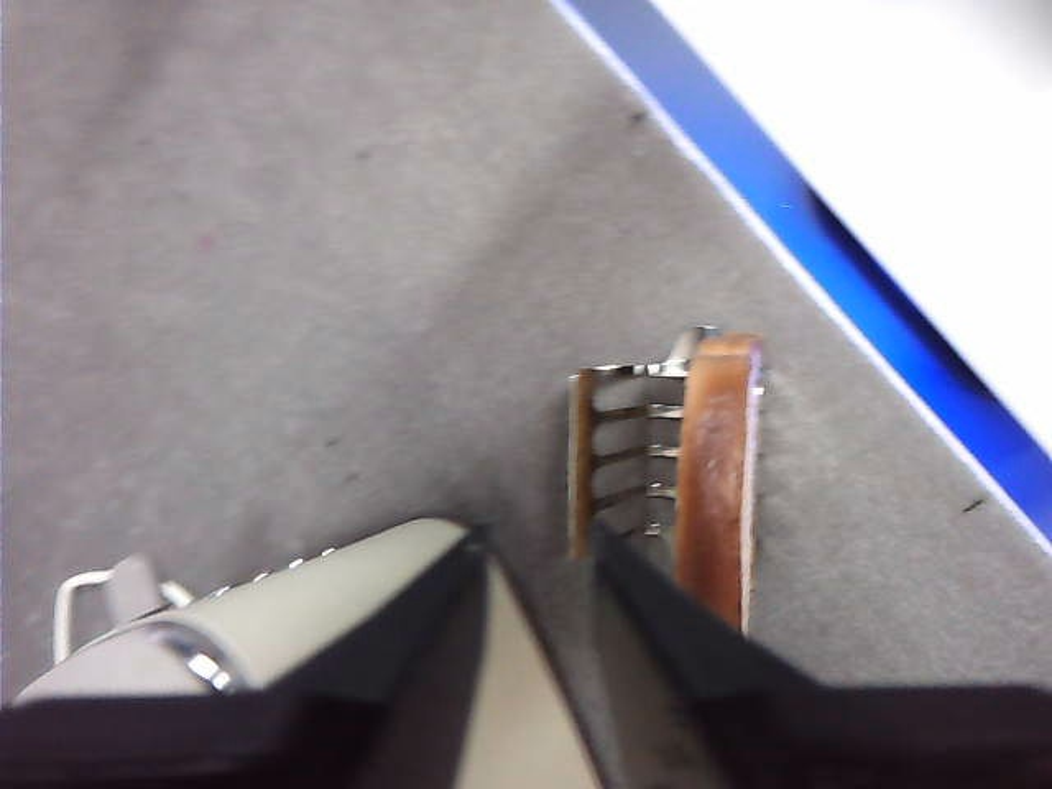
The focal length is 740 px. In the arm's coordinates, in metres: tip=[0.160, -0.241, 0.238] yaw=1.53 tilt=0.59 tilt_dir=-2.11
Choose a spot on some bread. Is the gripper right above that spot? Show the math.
Bread: at (720, 477)
Going straight down, the gripper lands at: (708, 481)
Error right in the picture ≈ 0.003 m
Error up in the picture ≈ 0.001 m
Picture right, in the arm's axes = (cos(yaw), sin(yaw)) = (cos(1.53), sin(1.53)) = (0.041, 0.999)
Picture up, in the arm's axes = (-sin(yaw), cos(yaw)) = (-0.999, 0.041)
Move = error right × picture right + error up × picture up = 0.003 × (0.041, 0.999) + 0.001 × (-0.999, 0.041) = (-0.001, 0.003) m
New position = tip + move = (0.160, -0.241) + (-0.001, 0.003) = (0.159, -0.238) m
Distance to move = √((-0.001)² + 0.003²) = 0.003 m
Lined up (within 0.02 m)? 0.003 < 0.02, so yes
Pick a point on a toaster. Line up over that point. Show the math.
Toaster: at (313, 607)
Going straight down, the gripper lands at: (708, 481)
Error right in the picture ≈ -0.149 m
Error up in the picture ≈ -0.061 m
Picture right, in the arm's axes = (cos(yaw), sin(yaw)) = (cos(1.53), sin(1.53)) = (0.041, 0.999)
Picture up, in the arm's axes = (-sin(yaw), cos(yaw)) = (-0.999, 0.041)
Move = error right × picture right + error up × picture up = -0.149 × (0.041, 0.999) + (-0.061) × (-0.999, 0.041) = (0.055, -0.151) m
New position = tip + move = (0.160, -0.241) + (0.055, -0.151) = (0.215, -0.392) m
Distance to move = √(0.055² + (-0.151)²) = 0.161 m
Lined up already (within 0.02 m)? 0.161 ≥ 0.02, so no
